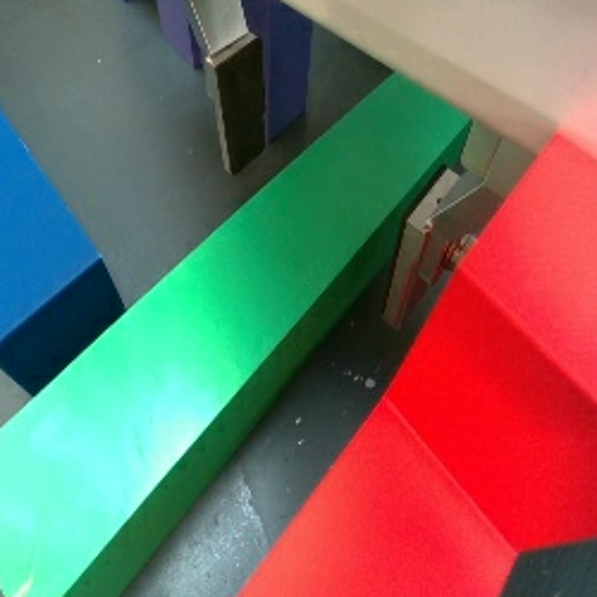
Say the depth of pixel x=175, y=58.
[1] 22.0 centimetres
[2] 38.7 centimetres
1
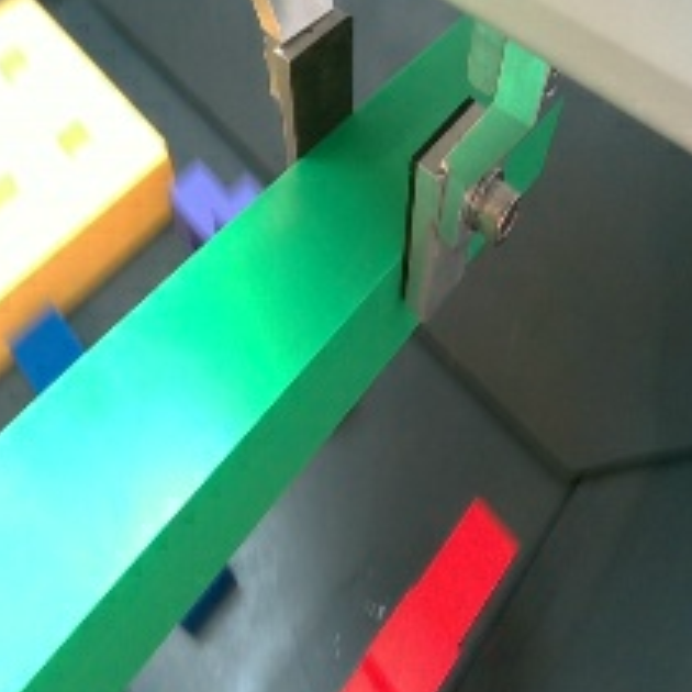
Say the depth of pixel x=551, y=528.
[1] 35.9 centimetres
[2] 19.9 centimetres
1
